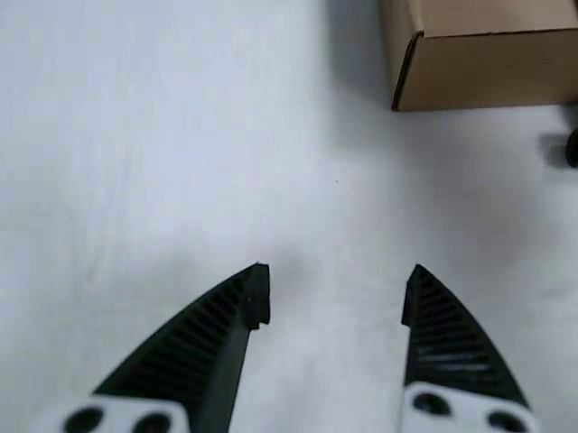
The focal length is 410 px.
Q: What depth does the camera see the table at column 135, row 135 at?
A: 0.205 m
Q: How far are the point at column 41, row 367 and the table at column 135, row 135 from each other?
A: 0.112 m
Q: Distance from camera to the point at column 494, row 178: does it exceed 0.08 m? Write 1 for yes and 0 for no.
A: 1
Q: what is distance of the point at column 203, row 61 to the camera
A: 0.218 m
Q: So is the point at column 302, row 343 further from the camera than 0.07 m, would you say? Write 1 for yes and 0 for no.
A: 1
